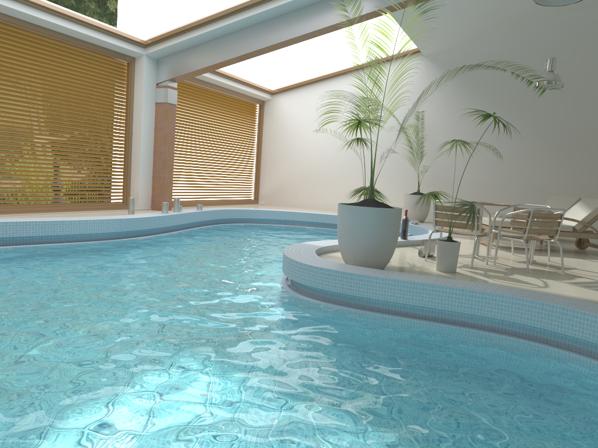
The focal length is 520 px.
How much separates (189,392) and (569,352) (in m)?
2.78

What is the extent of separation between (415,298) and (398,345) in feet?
2.56

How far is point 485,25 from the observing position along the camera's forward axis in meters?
11.5

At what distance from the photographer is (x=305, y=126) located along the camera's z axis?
574 inches

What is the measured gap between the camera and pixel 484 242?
816cm

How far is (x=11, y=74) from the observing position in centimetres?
820

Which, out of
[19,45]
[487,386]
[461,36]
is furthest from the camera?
[461,36]

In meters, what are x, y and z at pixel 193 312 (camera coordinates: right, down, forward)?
(-0.85, 0.72, 4.20)

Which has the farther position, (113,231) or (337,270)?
(113,231)

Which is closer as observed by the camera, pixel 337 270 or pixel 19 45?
pixel 337 270

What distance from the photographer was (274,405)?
260 centimetres

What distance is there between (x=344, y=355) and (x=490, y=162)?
1043cm

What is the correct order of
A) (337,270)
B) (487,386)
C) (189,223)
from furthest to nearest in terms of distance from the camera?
(189,223)
(337,270)
(487,386)

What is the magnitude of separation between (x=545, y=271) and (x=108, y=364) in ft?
16.2

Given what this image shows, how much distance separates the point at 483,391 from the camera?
117 inches

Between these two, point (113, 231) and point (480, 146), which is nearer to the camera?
point (113, 231)

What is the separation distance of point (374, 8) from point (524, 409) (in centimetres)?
737

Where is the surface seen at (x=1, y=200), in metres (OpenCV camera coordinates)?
(-4.71, -0.37, 8.20)

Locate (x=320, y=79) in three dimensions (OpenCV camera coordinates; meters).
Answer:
(0.60, -3.96, 14.20)

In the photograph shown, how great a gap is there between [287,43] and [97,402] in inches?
318

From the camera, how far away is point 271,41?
9.38 metres

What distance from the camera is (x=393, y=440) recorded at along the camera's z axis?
91.7 inches

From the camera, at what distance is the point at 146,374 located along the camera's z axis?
9.48 feet
